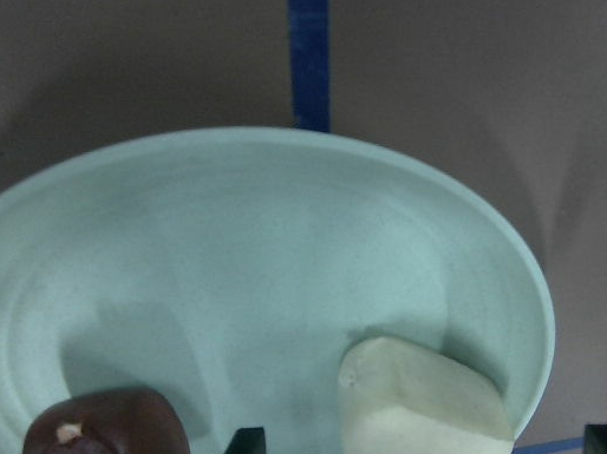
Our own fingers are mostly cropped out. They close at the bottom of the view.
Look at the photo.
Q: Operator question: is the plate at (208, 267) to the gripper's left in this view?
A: Yes
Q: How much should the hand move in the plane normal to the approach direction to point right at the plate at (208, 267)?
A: Left 63 millimetres / up 51 millimetres
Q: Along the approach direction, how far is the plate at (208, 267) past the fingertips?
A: About 8 millimetres
